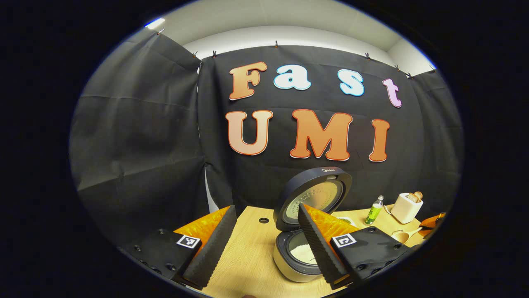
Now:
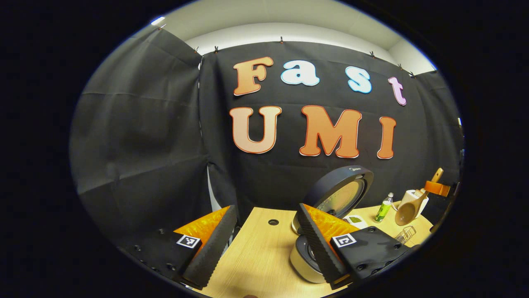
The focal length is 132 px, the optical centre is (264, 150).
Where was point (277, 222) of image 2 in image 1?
[267, 220]
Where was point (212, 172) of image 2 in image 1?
[209, 172]
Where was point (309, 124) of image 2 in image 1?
[299, 128]
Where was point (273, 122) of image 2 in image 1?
[265, 126]
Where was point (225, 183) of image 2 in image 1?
[221, 182]
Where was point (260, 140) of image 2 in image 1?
[254, 143]
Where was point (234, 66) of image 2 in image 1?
[230, 71]
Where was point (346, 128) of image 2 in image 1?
[336, 131]
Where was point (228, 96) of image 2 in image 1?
[225, 100]
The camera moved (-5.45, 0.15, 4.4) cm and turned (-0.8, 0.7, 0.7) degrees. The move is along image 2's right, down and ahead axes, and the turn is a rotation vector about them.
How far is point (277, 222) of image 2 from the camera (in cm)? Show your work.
Match in image 1: (267, 220)
Lens distortion: too large to triangulate
Estimated depth: about 61.7 cm
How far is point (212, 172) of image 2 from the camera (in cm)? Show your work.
Match in image 1: (209, 172)
Lens distortion: small
With the camera's turn undone = (209, 172) rotated by (0.8, -0.7, -0.7) degrees = (207, 171)
Disparity in x = 207 - 212 = -5 px, too small to triangulate
Estimated depth: about 88.5 cm
